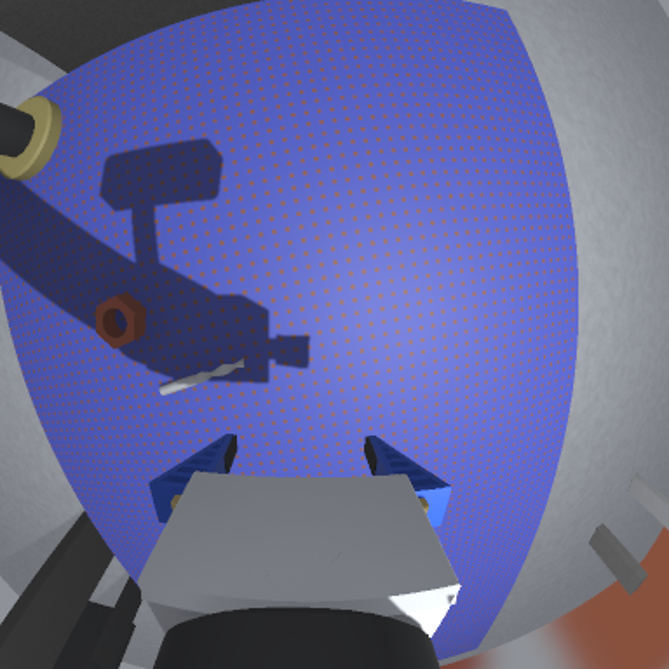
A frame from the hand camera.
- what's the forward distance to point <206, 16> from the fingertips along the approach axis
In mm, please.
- about 85 mm
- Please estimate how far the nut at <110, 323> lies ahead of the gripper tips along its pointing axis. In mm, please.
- about 93 mm
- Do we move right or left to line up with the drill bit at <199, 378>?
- left
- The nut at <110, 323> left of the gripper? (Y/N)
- Y
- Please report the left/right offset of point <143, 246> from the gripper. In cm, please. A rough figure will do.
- left 13 cm
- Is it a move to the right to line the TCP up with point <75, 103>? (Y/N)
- N
